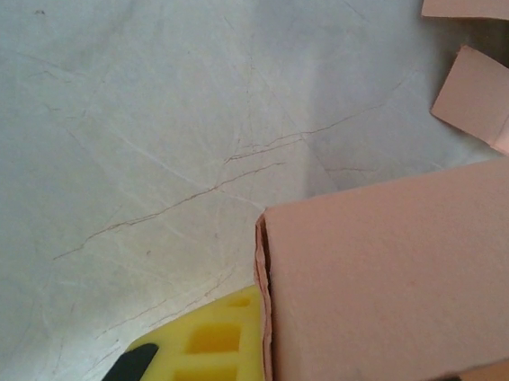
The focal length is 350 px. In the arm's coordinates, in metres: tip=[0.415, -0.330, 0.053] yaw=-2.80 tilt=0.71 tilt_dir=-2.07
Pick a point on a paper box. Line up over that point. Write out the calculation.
Paper box: pixel (410, 281)
Where the gripper would land: (231, 278)
Error right in the picture ≈ 0.000 m
Error up in the picture ≈ 0.017 m
Picture right, in the arm's axes = (cos(yaw), sin(yaw)) = (cos(-2.80), sin(-2.80)) = (-0.942, -0.335)
Picture up, in the arm's axes = (-sin(yaw), cos(yaw)) = (0.335, -0.942)
Move = error right × picture right + error up × picture up = 0.000 × (-0.942, -0.335) + 0.017 × (0.335, -0.942) = (0.006, -0.016) m
New position = tip + move = (0.415, -0.330) + (0.006, -0.016) = (0.421, -0.346) m
Length of the move = √(0.006² + (-0.016)²) = 0.017 m
Lined up before the move (within 0.02 m)? 0.017 < 0.02, so yes
